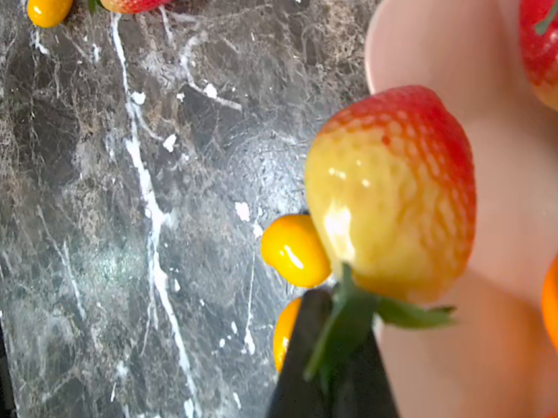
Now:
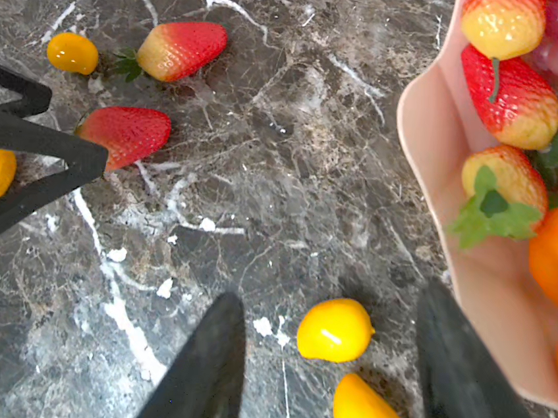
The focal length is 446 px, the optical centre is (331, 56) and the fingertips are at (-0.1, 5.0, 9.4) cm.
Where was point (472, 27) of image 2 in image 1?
out of view
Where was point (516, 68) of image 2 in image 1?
out of view
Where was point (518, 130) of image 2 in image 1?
out of view
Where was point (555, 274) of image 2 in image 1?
out of view
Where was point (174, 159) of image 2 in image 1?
[191, 12]
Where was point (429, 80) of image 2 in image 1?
out of view
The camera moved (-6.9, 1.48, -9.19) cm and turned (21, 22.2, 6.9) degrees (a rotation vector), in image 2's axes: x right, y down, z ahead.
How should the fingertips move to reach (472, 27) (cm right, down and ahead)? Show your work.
Same point in image 1: out of view, so can't triangulate
Depth ≈ 22.3 cm
Right of the camera ≈ 7.1 cm
Down from the camera ≈ -1.3 cm
Offset = (right, down, depth) − fingertips = (7.1, -1.3, 22.3) − (-0.1, 5.0, 9.4) = (7.2, -6.3, 12.9) cm
Would the fingertips close on that exact spot? no
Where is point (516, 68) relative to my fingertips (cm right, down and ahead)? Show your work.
Same point in image 1: out of view, so can't triangulate
Depth ≈ 22.5 cm
Right of the camera = (x − centre x) × depth / focal length = (516 − 331) × 22.5 / 446 = 9.3 cm
Down from the camera = (y − centre y) × depth / focal length = (68 − 56) × 22.5 / 446 = 0.6 cm
Offset = (right, down, depth) − fingertips = (9.3, 0.6, 22.5) − (-0.1, 5.0, 9.4) = (9.4, -4.4, 13.1) cm
Would the fingertips close on that exact spot? no
